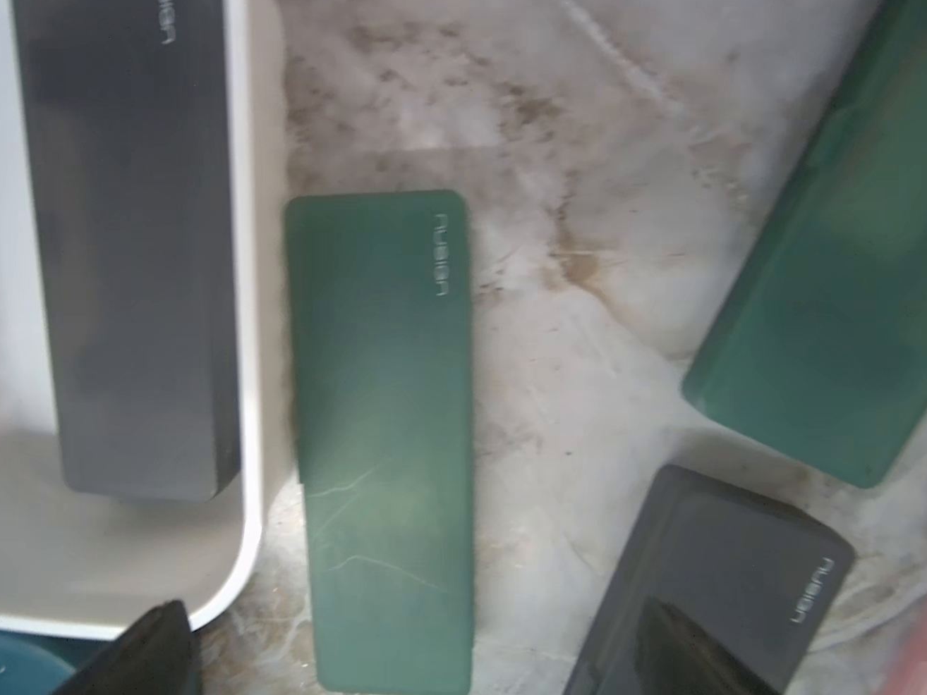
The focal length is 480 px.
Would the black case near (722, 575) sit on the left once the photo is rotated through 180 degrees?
yes
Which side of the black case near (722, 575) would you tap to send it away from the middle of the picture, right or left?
left
